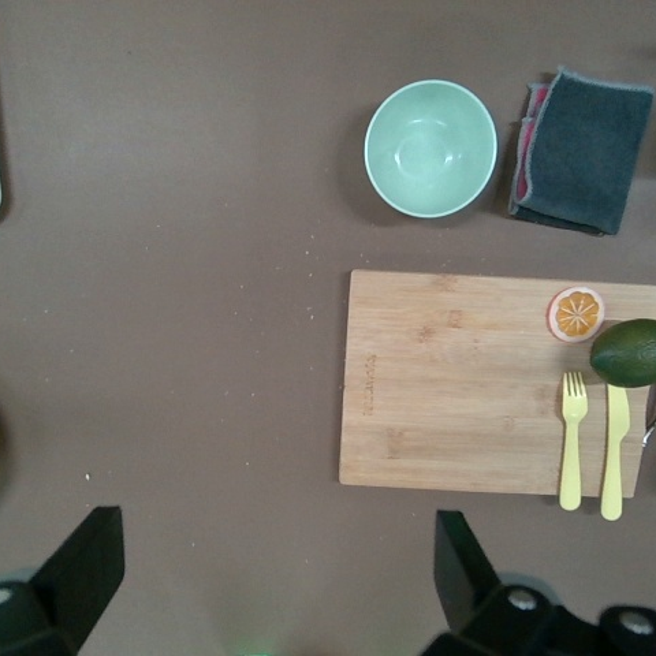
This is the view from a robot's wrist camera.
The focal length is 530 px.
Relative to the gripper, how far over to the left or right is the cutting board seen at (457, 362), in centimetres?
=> It's 16.0 centimetres right.
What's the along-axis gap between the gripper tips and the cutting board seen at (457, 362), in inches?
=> It's 15.4 inches.
